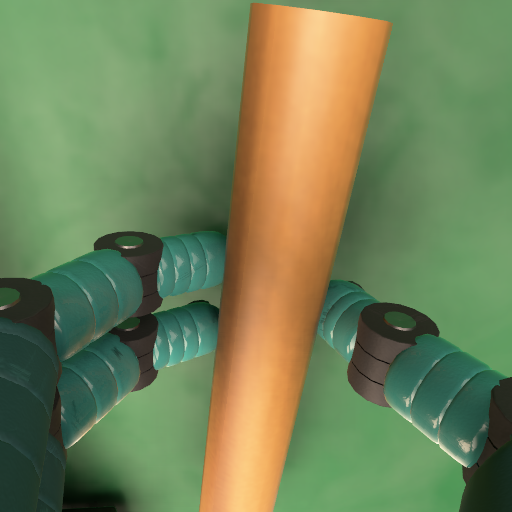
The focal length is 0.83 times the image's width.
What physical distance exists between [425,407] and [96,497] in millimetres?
181

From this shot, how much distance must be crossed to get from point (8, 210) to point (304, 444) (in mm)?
149

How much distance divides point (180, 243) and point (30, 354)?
0.160ft

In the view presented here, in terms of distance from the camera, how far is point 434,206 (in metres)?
0.142

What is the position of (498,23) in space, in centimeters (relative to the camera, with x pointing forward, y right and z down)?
(12.0, 6.8, -6.5)

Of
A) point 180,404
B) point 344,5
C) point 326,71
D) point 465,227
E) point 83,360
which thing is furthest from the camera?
point 180,404

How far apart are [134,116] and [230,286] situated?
0.214 ft

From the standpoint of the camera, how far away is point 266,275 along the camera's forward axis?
9.7 cm

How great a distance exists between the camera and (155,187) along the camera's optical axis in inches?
5.57

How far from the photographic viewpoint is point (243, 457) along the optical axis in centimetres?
12.7

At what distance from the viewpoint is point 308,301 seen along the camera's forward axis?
10.3cm

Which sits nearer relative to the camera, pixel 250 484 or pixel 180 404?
pixel 250 484

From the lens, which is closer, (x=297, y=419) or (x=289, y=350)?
(x=289, y=350)

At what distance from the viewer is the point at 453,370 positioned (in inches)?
3.41

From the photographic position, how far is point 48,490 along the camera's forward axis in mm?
71

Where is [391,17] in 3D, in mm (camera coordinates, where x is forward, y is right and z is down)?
(120, 38, -67)

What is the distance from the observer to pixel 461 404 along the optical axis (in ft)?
0.269

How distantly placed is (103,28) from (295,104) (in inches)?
3.02

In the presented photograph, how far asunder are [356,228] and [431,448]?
110 millimetres

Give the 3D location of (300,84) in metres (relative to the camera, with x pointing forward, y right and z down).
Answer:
(0.077, 0.008, -0.031)

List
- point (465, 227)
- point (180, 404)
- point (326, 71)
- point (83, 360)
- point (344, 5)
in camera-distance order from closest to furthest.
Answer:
1. point (326, 71)
2. point (83, 360)
3. point (344, 5)
4. point (465, 227)
5. point (180, 404)

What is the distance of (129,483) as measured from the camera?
0.654 ft
